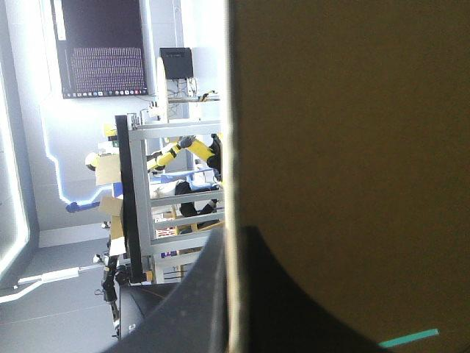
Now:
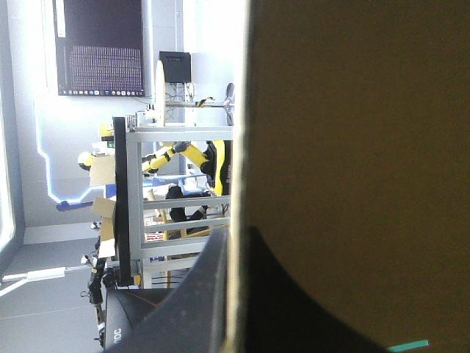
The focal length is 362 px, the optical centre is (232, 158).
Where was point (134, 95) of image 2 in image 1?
[138, 93]
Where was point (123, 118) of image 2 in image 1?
[124, 116]
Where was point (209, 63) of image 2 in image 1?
[210, 57]
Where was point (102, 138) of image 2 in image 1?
[108, 138]
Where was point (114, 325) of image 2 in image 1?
[129, 321]
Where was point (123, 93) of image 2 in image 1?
[127, 92]
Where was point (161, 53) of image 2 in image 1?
[161, 49]
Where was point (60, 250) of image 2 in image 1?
[75, 251]
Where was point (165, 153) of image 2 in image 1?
[171, 149]
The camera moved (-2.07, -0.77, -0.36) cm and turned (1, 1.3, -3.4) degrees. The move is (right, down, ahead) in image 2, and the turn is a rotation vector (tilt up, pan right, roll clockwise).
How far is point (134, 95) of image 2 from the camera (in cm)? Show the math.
Same point in image 1: (138, 93)
Lens distortion: small
Without the rotation = (138, 93) rotated by (-1, -1.3, 3.4) degrees = (133, 93)
Disparity in y = 93 - 95 = -2 px, too small to triangulate
Depth by eye ≈ 530.2 cm
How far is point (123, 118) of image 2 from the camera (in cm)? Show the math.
Same point in image 1: (124, 116)
Lens distortion: small
Without the rotation = (124, 116) rotated by (-1, -1.3, 3.4) degrees = (118, 116)
Disparity in x = 118 - 123 = -5 px, too small to triangulate
Depth by eye ≈ 171.3 cm
